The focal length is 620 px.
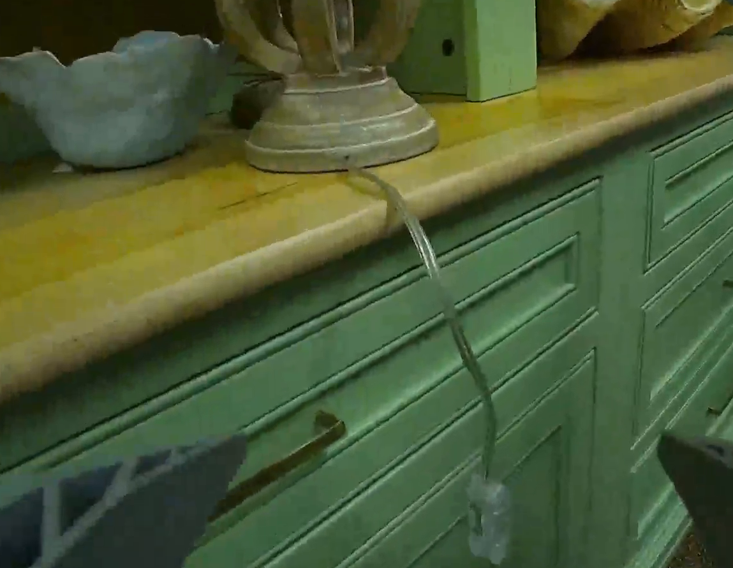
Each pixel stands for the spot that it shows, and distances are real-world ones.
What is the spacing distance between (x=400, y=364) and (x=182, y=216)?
0.543ft

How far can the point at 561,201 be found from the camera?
0.50 m

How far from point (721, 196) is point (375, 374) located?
626 millimetres

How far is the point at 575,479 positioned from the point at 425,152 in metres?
0.42

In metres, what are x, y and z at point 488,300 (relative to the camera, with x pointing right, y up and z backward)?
(0.092, -0.013, -0.463)

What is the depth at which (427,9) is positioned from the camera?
0.62 m

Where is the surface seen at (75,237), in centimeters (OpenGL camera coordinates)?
(-15.8, 2.5, -34.0)

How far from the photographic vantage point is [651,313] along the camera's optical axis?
68.5 centimetres

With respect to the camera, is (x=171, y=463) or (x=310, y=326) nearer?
(x=171, y=463)

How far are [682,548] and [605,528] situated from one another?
1.155 ft

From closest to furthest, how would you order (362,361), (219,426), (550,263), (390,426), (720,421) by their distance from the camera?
(219,426) < (362,361) < (390,426) < (550,263) < (720,421)

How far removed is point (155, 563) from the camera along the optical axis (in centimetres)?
8.9

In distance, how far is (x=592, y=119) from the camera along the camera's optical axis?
481mm

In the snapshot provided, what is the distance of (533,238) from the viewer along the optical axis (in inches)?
18.86

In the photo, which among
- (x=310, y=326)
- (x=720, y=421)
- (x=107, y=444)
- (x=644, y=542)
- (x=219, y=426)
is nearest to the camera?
(x=107, y=444)

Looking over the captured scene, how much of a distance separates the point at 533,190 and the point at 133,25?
1.528 ft

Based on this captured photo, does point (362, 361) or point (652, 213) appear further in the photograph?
point (652, 213)

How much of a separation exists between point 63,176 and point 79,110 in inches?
3.14

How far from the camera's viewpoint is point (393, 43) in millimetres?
406

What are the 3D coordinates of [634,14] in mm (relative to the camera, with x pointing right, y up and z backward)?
(379, 389, -824)

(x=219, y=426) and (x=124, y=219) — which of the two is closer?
(x=219, y=426)

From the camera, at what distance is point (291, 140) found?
0.41 metres

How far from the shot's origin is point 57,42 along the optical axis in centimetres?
60.4
